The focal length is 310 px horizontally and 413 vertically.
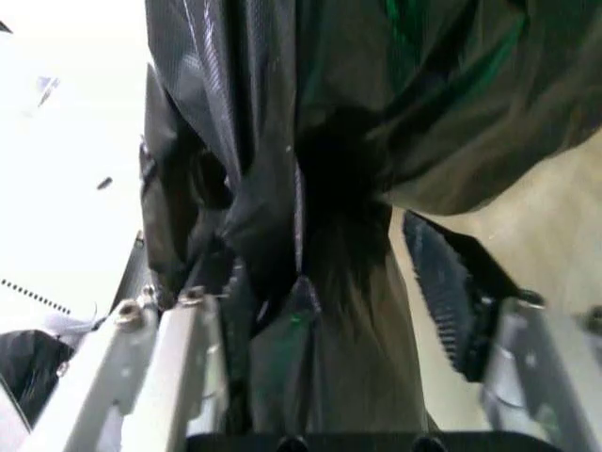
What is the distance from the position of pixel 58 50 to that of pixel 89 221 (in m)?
0.734

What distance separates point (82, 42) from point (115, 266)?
806 mm

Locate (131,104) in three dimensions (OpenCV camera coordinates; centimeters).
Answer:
(-29.1, -16.2, 53.9)

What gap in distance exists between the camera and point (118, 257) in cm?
114.2

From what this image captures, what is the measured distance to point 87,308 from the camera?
103.2cm

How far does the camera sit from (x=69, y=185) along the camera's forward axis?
1060mm

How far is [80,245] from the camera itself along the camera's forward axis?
1052 millimetres

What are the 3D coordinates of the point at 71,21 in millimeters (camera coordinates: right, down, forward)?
(-327, -225, 444)

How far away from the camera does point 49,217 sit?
1003mm

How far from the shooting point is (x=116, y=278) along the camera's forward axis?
3.674 feet

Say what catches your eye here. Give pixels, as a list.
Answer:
- bag [320,310]

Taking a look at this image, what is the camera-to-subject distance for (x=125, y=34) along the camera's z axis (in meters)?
0.448

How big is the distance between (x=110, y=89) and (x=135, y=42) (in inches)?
4.16

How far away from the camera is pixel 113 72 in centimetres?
49.8
